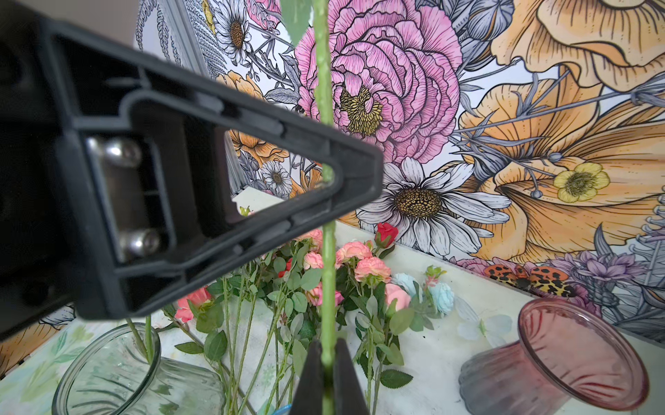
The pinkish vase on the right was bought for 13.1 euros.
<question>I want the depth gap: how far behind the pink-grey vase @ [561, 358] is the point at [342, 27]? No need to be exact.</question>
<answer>17 cm</answer>
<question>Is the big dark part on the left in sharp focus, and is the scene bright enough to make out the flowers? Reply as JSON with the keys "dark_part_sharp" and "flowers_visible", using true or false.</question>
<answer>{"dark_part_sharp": false, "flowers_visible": true}</answer>
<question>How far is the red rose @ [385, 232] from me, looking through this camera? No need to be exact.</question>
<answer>59 cm</answer>
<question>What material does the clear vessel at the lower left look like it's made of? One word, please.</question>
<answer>Glass</answer>
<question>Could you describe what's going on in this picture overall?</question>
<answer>A black gripper is close to the camera, with a green stem running upright in front of it. Behind it, artificial-looking pink, red and pale blue flowers lie on a light tabletop between two glass-like vases. The backdrop is covered in large illustrated flowers in pink, orange and white.</answer>
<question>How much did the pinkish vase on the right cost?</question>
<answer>It cost 13.1 euros.</answer>
